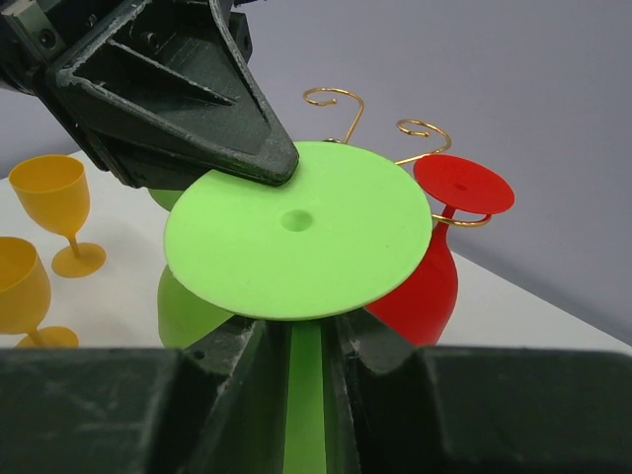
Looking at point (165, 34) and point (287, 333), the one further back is point (165, 34).
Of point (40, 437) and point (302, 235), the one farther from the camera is point (302, 235).
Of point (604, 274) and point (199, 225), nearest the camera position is point (199, 225).
